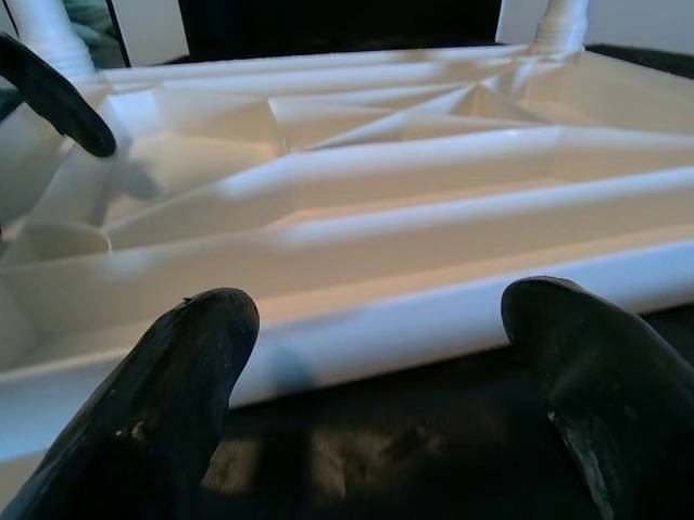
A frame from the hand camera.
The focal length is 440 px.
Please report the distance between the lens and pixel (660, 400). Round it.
6 cm
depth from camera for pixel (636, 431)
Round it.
6 cm
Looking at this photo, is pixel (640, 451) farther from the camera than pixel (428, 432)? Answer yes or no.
No
